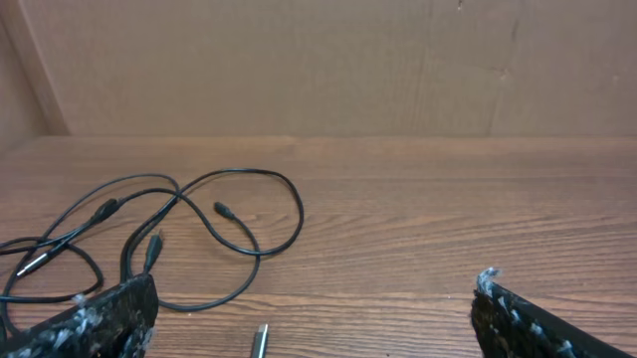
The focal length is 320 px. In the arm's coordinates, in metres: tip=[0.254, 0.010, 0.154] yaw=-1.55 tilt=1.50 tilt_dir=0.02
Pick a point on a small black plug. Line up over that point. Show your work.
Small black plug: at (222, 209)
Going straight down, the gripper lands: below the image
Gap right in the image ≈ -0.121 m
Gap up in the image ≈ 0.262 m
Image right, in the arm's axes = (cos(yaw), sin(yaw)) = (cos(-1.55), sin(-1.55)) = (0.021, -1.000)
Image up, in the arm's axes = (-sin(yaw), cos(yaw)) = (1.000, 0.021)
Move = gap right * image right + gap up * image up = -0.121 * (0.021, -1.000) + 0.262 * (1.000, 0.021) = (0.259, 0.127) m
Target = tip + move = (0.254, 0.010) + (0.259, 0.127) = (0.513, 0.137) m
Distance to move = sqrt(0.259^2 + 0.127^2) = 0.288 m
Lined up before the move (within 0.02 m)? 0.288 >= 0.02, so no
